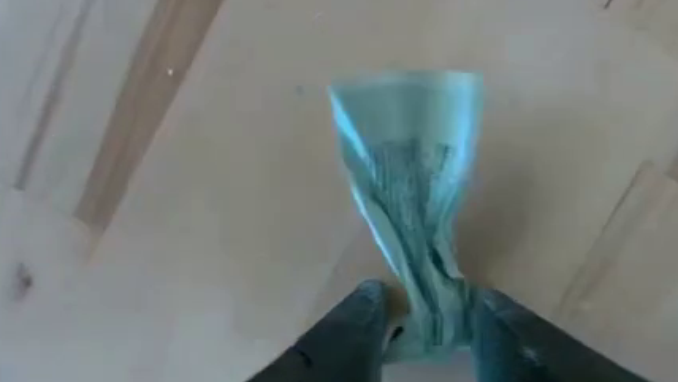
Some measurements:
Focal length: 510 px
Q: distance camera the spot at [239, 167]
Roughly is fine.
A: 97 millimeters
Q: Camera distance of the spot at [571, 121]? Roughly is fine.
A: 93 millimeters
Q: please estimate depth for the spot at [247, 332]
Roughly is fine.
A: 99 millimeters
